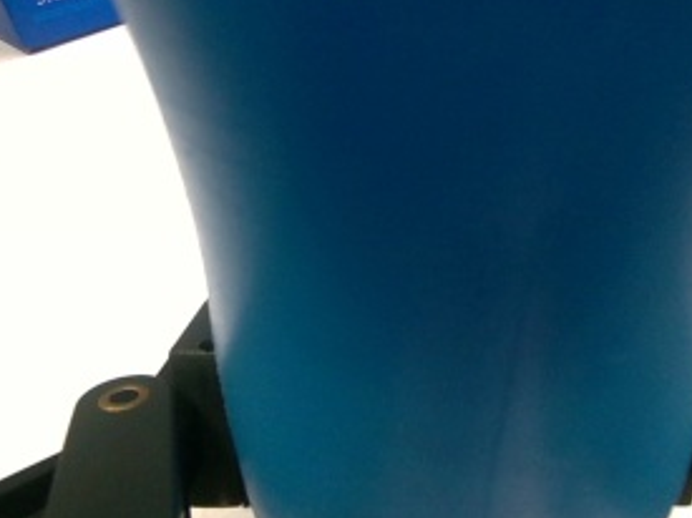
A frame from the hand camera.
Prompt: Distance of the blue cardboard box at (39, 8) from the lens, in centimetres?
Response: 41.9

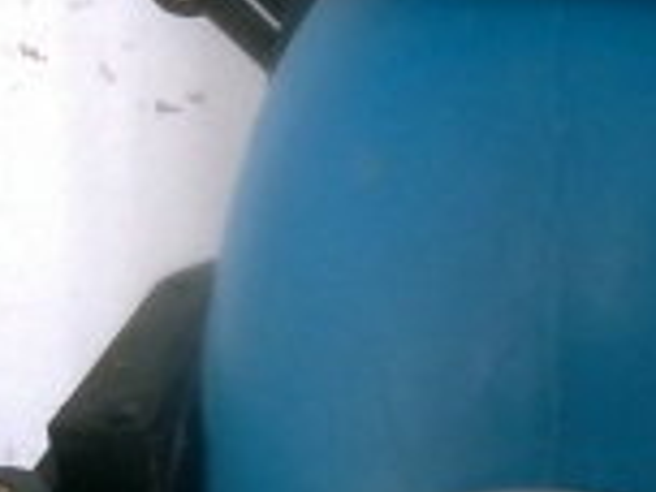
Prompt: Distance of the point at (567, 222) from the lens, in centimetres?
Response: 6.9

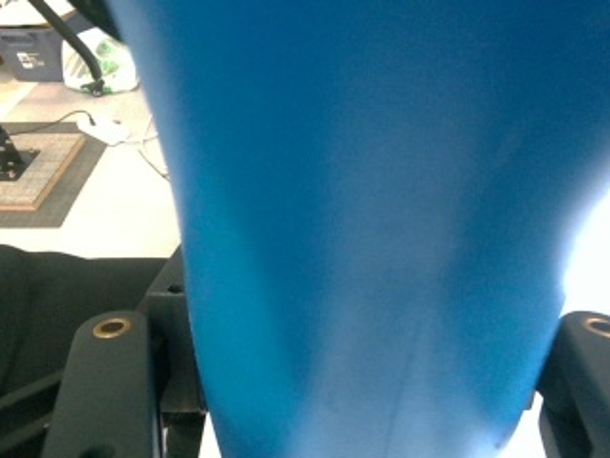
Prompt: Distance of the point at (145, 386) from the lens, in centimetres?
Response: 6.0

